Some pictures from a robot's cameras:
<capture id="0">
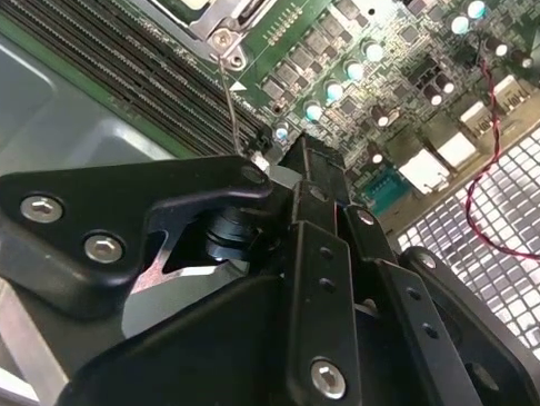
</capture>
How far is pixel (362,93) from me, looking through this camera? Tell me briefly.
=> About 22.7 centimeters.
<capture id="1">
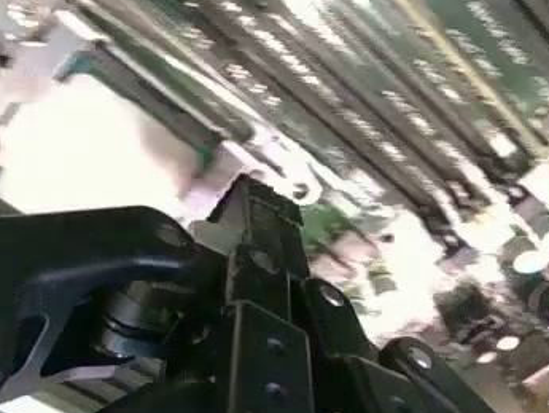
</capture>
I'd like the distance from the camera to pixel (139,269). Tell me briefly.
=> Approximately 10.3 centimeters.
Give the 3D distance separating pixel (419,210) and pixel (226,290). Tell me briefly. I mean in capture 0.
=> 17.1 centimeters
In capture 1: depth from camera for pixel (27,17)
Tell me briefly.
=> About 14.0 centimeters from the camera.
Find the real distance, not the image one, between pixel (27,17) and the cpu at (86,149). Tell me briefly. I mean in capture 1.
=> Looks like 3.3 centimeters.
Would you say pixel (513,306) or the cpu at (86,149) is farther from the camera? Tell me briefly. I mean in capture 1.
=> Pixel (513,306) is farther.
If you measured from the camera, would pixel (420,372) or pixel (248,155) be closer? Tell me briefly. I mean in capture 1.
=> pixel (420,372)
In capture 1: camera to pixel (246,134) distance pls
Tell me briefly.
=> Around 16.4 centimeters.
